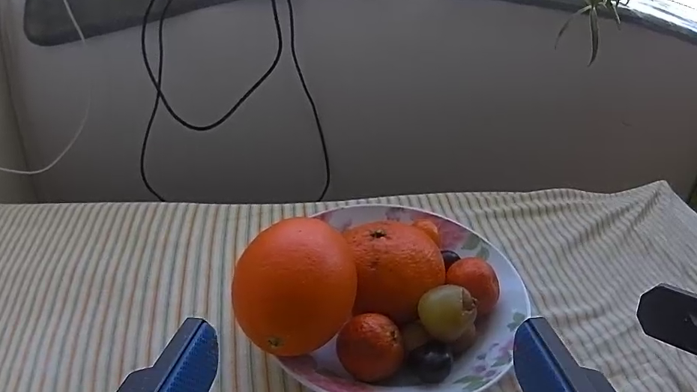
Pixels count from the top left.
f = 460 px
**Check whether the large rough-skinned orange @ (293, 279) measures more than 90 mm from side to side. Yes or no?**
No

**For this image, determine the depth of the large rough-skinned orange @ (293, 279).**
Approx. 212 mm

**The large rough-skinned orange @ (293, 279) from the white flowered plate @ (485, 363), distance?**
Approx. 124 mm

